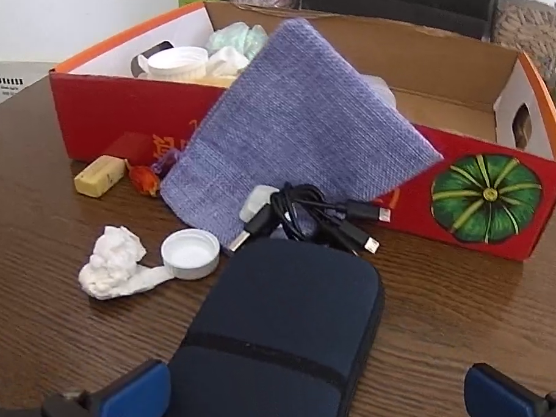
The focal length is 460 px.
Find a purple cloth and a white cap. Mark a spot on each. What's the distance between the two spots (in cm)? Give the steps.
Purple cloth: pixel (294, 135), depth ~ 22.8 cm
White cap: pixel (191, 253), depth ~ 22.2 cm
Gap in the image plane ~ 7.9 cm
Depth gap = 22.8 - 22.2 = 0.6 cm
Straight-line distance = sqrt(gap in the image plane**2 + depth gap**2) = sqrt(7.9**2 + 0.6**2) = 7.9 cm
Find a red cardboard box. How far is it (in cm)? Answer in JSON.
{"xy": [489, 190], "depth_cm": 22.3}
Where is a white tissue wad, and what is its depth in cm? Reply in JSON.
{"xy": [112, 261], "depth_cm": 20.0}
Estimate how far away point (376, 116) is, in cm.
19.9
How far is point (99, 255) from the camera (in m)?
0.200
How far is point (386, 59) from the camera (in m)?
0.406
